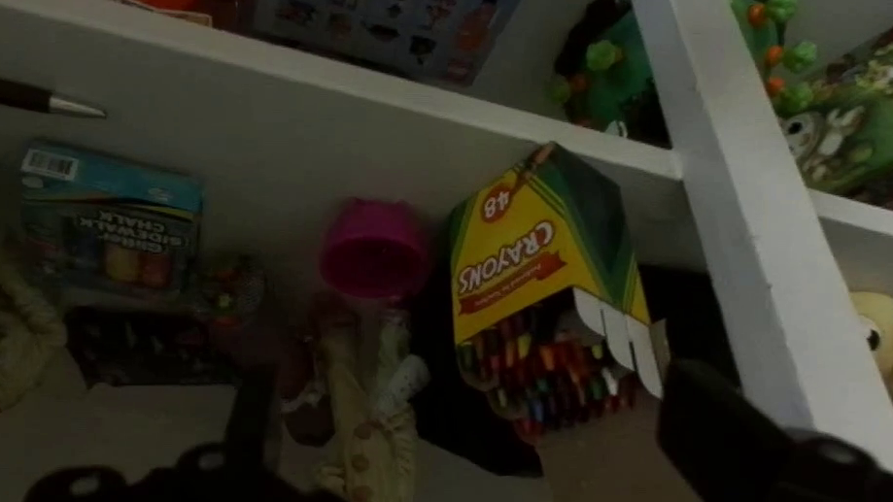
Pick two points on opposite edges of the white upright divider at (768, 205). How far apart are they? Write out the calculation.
Actual size ≈ 5.5 cm
Endpoints: (697, 233), (809, 190)
Size in the image = sqrt((809 - 697)^2 + (233 - 190)^2) = 120 px
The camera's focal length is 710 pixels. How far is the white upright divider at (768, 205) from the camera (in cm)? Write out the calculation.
Distance from the camera = focal length * actual size / size in the image = 710 * 5.5 / 120 = 32.5 cm
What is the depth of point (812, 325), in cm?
29.3
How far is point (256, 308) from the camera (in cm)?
40.2
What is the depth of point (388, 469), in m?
0.42
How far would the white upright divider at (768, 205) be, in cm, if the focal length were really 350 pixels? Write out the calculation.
Distance from the camera = focal length * actual size / size in the image = 350 * 5.5 / 120 = 16.0 cm
